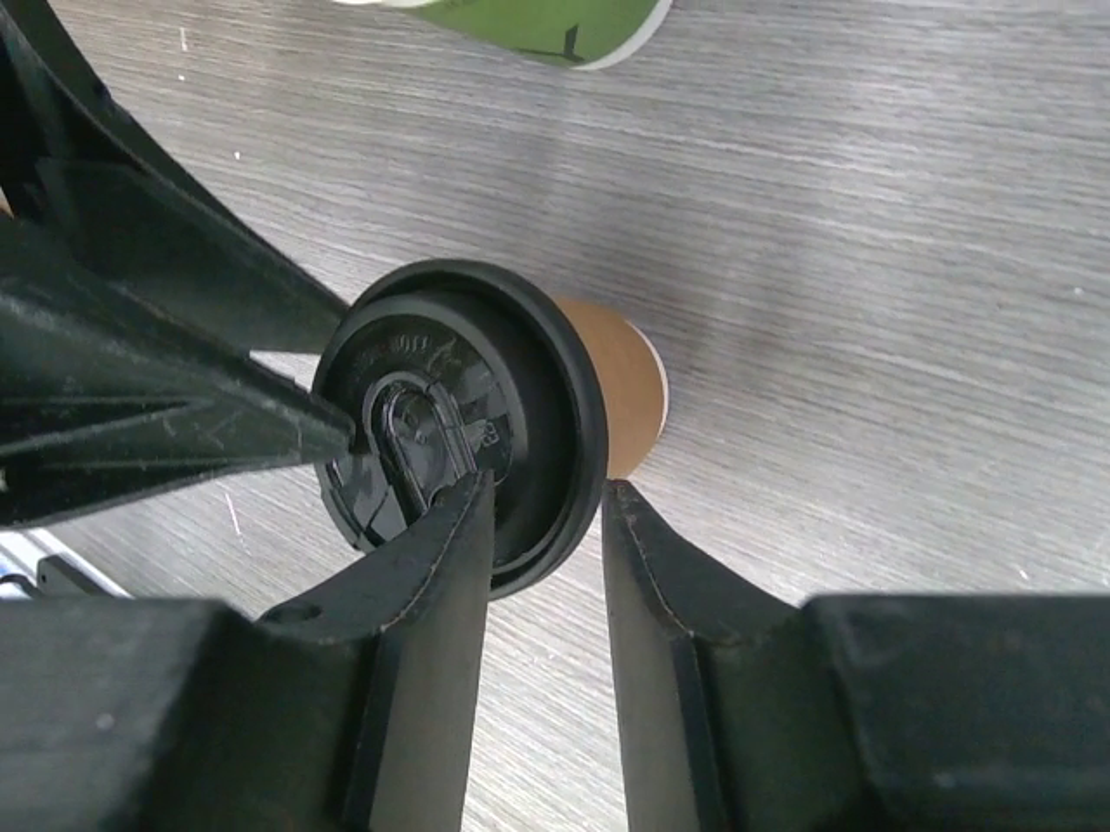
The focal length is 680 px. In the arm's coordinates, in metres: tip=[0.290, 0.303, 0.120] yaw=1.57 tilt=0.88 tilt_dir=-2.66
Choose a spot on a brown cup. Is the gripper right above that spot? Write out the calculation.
Brown cup: at (630, 371)
Where the gripper would land: (558, 491)
Error right in the image ~ -0.008 m, after correcting for the viewing angle (in raw pixels, the point is right of the landing spot)
Error up in the image ~ 0.024 m
Image right, in the arm's axes = (cos(yaw), sin(yaw)) = (cos(1.57), sin(1.57)) = (0.001, 1.000)
Image up, in the arm's axes = (-sin(yaw), cos(yaw)) = (-1.000, 0.001)
Move = error right * image right + error up * image up = -0.008 * (0.001, 1.000) + 0.024 * (-1.000, 0.001) = (-0.024, -0.008) m
Goal = tip + move = (0.290, 0.303) + (-0.024, -0.008) = (0.266, 0.295) m
Length of the move = sqrt((-0.024)**2 + (-0.008)**2) = 0.025 m
Lined up (within 0.02 m)? 0.025 >= 0.02, so no
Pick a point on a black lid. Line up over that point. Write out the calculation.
Black lid: at (457, 364)
Where the gripper would land: (558, 491)
Error right in the image ~ -0.024 m
Error up in the image ~ 0.028 m
Image right, in the arm's axes = (cos(yaw), sin(yaw)) = (cos(1.57), sin(1.57)) = (0.001, 1.000)
Image up, in the arm's axes = (-sin(yaw), cos(yaw)) = (-1.000, 0.001)
Move = error right * image right + error up * image up = -0.024 * (0.001, 1.000) + 0.028 * (-1.000, 0.001) = (-0.028, -0.024) m
Goal = tip + move = (0.290, 0.303) + (-0.028, -0.024) = (0.262, 0.279) m
Length of the move = sqrt((-0.028)**2 + (-0.024)**2) = 0.037 m
Lined up before the move (within 0.02 m)? 0.037 >= 0.02, so no
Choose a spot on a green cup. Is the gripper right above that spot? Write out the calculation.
Green cup: at (564, 33)
Where the gripper would land: (558, 491)
Error right in the image ~ -0.026 m
Error up in the image ~ 0.122 m
Image right, in the arm's axes = (cos(yaw), sin(yaw)) = (cos(1.57), sin(1.57)) = (0.001, 1.000)
Image up, in the arm's axes = (-sin(yaw), cos(yaw)) = (-1.000, 0.001)
Move = error right * image right + error up * image up = -0.026 * (0.001, 1.000) + 0.122 * (-1.000, 0.001) = (-0.122, -0.026) m
Goal = tip + move = (0.290, 0.303) + (-0.122, -0.026) = (0.168, 0.277) m
Length of the move = sqrt((-0.122)**2 + (-0.026)**2) = 0.125 m
Lined up (within 0.02 m)? 0.125 >= 0.02, so no
